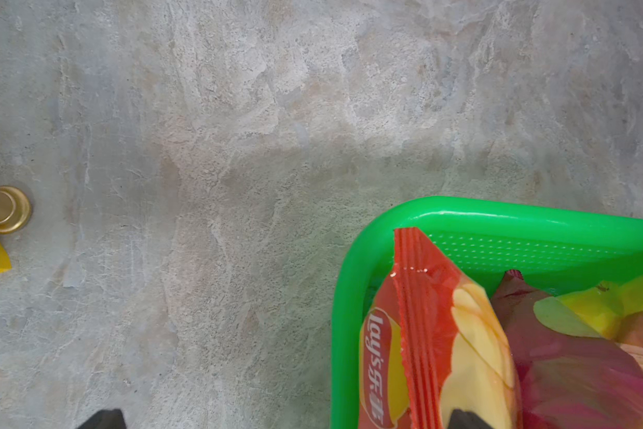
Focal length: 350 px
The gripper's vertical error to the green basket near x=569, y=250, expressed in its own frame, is 3 centimetres down.
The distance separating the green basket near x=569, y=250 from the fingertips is 23 centimetres.
